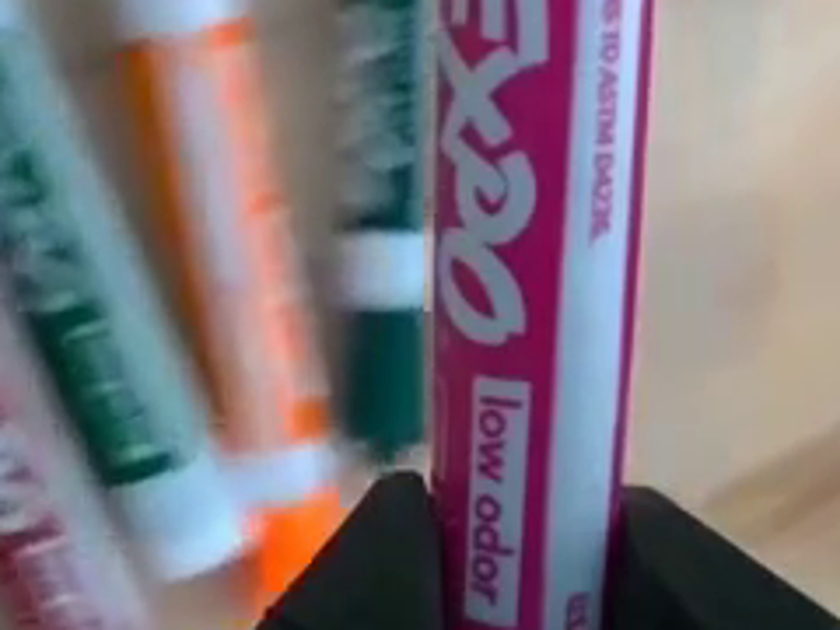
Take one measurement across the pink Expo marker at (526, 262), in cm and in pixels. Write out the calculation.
Physical size ≈ 1.5 cm
Opposite edges: (432, 258), (635, 268)
Size in pixels = √((635 − 432)² + (268 − 258)²) = 203 px
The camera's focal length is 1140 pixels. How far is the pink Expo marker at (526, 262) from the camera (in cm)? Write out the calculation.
Depth = focal length × physical size ÷ size in pixels = 1140 × 1.5 ÷ 203 = 8.4 cm
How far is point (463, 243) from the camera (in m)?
0.09
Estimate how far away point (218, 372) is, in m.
0.18
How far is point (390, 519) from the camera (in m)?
0.10
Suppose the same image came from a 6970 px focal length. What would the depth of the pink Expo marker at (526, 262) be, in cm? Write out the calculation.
Depth = focal length × physical size ÷ size in pixels = 6970 × 1.5 ÷ 203 = 51.5 cm
